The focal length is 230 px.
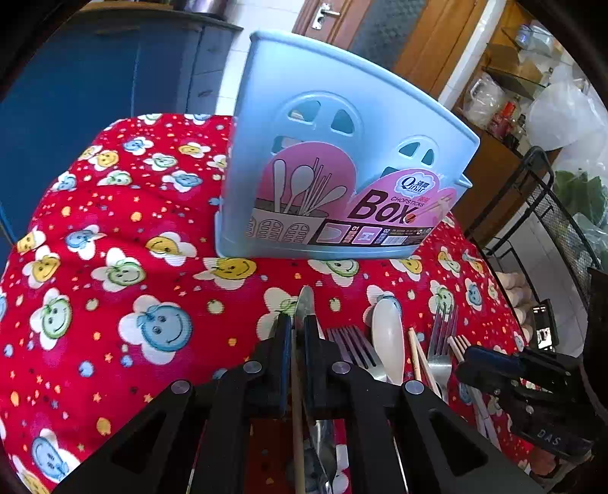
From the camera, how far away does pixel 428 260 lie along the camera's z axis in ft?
0.680

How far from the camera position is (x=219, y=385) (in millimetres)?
69

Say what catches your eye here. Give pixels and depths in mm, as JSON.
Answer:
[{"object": "chopstick", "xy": [297, 418], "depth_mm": 99}, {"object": "knife", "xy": [304, 304], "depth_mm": 133}]

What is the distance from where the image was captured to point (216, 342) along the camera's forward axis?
10.7cm

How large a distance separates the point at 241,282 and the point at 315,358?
65 millimetres

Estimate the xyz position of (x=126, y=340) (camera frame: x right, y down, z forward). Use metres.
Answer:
(-0.085, 0.039, 0.088)

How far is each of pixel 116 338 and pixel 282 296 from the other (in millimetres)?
96

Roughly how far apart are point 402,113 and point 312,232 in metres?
0.088

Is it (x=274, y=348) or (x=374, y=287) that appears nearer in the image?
(x=274, y=348)

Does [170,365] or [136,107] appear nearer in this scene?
[170,365]

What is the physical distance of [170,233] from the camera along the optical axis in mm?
154

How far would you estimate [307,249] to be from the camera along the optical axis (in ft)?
0.516

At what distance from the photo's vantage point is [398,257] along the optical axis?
0.664 feet

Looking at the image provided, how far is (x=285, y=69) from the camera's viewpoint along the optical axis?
0.069 metres

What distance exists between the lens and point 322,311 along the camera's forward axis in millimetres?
140

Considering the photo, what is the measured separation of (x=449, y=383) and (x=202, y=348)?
0.178m

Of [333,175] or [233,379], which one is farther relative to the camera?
[333,175]

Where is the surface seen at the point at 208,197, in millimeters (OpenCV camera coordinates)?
(-80, -56, 190)
